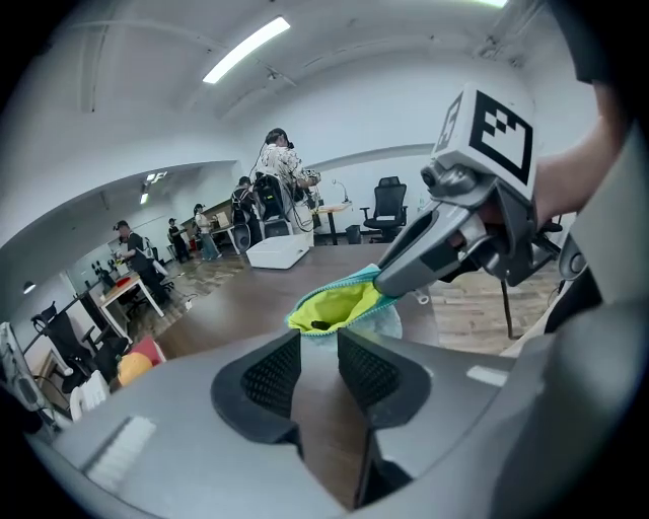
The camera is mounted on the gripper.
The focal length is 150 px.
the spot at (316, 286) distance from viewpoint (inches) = 19.1
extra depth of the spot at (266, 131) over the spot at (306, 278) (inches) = 74.6
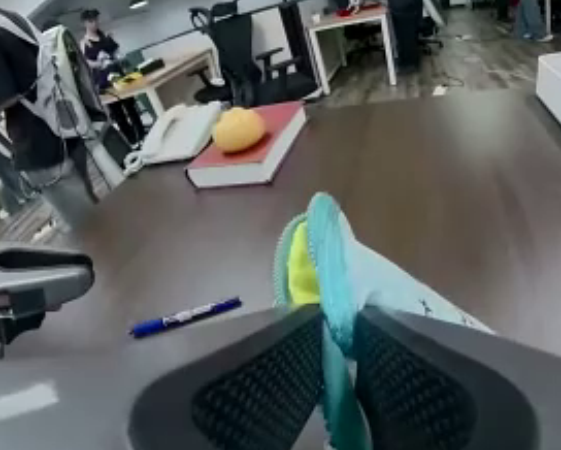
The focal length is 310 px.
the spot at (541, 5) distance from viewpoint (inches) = 103.2
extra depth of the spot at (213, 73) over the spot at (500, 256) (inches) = 102.1
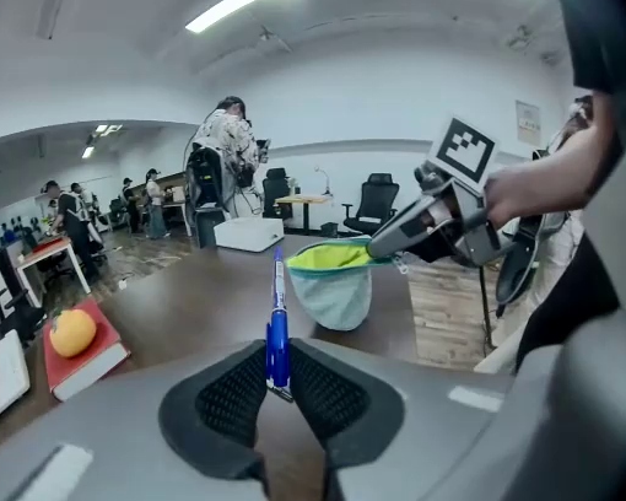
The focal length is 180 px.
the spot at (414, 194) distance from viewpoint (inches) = 98.7
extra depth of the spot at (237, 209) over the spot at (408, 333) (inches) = 28.8
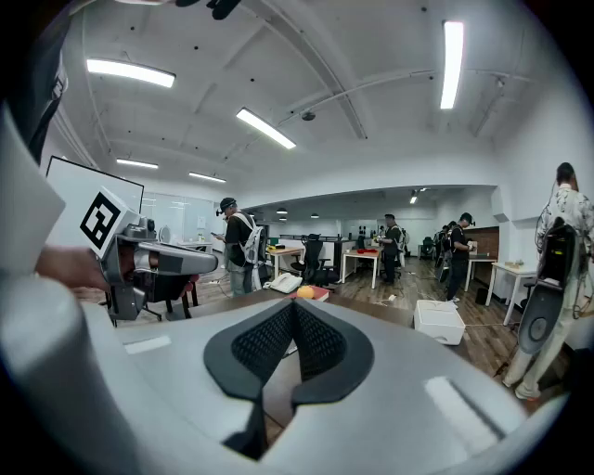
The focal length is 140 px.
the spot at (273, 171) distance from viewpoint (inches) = 169.3
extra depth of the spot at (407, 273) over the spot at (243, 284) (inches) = 78.4
